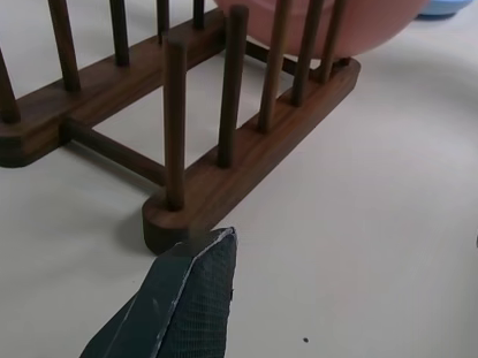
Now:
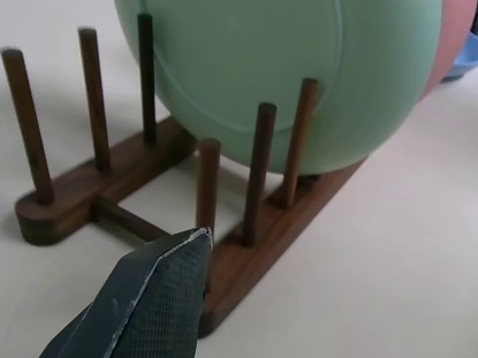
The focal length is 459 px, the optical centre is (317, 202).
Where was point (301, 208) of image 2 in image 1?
[281, 133]
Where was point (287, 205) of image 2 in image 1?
[266, 130]
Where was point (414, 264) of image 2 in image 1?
[398, 192]
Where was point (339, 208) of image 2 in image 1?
[322, 138]
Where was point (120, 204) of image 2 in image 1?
[94, 128]
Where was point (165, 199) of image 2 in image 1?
[140, 124]
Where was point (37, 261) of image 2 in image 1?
[3, 181]
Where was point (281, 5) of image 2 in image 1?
out of view
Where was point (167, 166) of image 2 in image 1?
[142, 92]
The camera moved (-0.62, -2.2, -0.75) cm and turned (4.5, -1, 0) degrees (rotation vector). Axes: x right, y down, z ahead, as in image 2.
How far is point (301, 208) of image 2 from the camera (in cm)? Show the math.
Same point in image 1: (281, 133)
Lens distortion: small
With the camera's turn undone = (281, 133) rotated by (-4.5, 1, 0) degrees = (289, 170)
Disparity in y = 170 - 208 = -38 px
Pixels from centre = 170 - 202 = -32 px
Depth = (focal length * move down - pixels from centre * move ahead) / disparity = (459 * (-2.2) - (-32) * (-0.75)) / (-38) = (-1009.8 - 24) / (-38) = -1033.8 / (-38) = 27.2 cm
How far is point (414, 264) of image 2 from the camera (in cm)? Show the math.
Same point in image 1: (398, 192)
Lens distortion: small
With the camera's turn undone = (398, 192) rotated by (-4.5, 1, 0) degrees = (406, 228)
Disparity in y = 228 - 264 = -36 px
Pixels from centre = 228 - 202 = 26 px
Depth = (focal length * move down - pixels from centre * move ahead) / disparity = (459 * (-2.2) - 26 * (-0.75)) / (-36) = (-1009.8 - (-19.5)) / (-36) = -990.3 / (-36) = 27.5 cm
